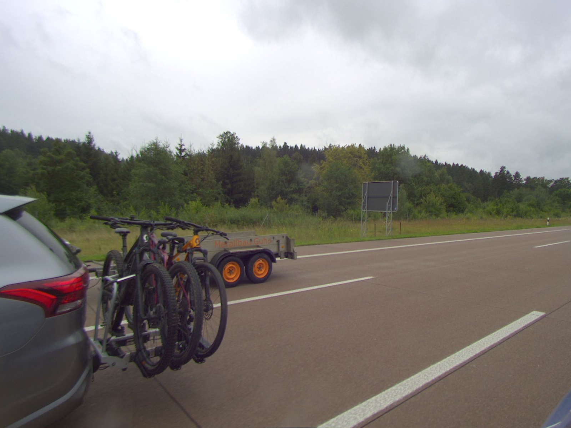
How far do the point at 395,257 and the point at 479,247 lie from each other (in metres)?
5.30

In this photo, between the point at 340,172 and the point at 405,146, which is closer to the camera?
the point at 340,172

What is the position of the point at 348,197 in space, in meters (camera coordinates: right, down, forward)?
(8.85, -2.29, 49.58)

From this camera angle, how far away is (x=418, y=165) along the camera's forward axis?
211 ft

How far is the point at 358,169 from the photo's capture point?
57.6 meters

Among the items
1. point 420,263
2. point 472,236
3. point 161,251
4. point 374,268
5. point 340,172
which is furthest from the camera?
point 340,172

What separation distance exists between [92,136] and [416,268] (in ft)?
226

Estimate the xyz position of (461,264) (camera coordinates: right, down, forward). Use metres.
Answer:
(5.06, 1.39, 9.98)

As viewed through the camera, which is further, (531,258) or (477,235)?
(477,235)

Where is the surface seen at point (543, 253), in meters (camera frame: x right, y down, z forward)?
(9.28, 1.36, 12.34)

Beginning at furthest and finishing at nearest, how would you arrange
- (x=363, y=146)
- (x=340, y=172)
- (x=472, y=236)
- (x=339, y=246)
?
1. (x=363, y=146)
2. (x=340, y=172)
3. (x=472, y=236)
4. (x=339, y=246)

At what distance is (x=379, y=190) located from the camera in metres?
24.6

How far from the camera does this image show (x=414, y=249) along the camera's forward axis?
45.2 feet

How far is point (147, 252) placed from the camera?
238cm

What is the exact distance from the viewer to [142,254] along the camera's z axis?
2361mm

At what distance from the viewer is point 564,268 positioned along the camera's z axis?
361 inches

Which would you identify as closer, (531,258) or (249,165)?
(531,258)

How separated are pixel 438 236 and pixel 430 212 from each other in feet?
119

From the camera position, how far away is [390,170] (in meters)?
60.5

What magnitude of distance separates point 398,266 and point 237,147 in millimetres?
54875

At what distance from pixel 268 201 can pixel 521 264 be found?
3548 cm

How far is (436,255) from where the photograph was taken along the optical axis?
39.1ft

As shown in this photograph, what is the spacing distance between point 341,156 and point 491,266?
46.2m
